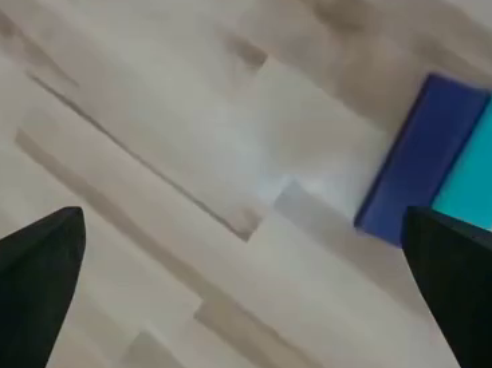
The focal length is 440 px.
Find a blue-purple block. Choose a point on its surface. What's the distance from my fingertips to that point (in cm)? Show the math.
Where the fingertips would meet: pixel (255, 230), depth: about 10.9 cm
Blue-purple block: pixel (451, 103), depth: about 18.0 cm
Ahead = object depth - fingertip depth = 18.0 - 10.9 = 7.1 cm
Right of the fingertips: about 8.8 cm
Down from the fingertips: about -4.0 cm
Distance = sqrt(ahead^2 + right^2 + down^2) = sqrt(7.1^2 + 8.8^2 + (-4.0)^2) = 12.0 cm
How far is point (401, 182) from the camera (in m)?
0.189
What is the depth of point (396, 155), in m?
0.190
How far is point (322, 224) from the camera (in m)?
0.217
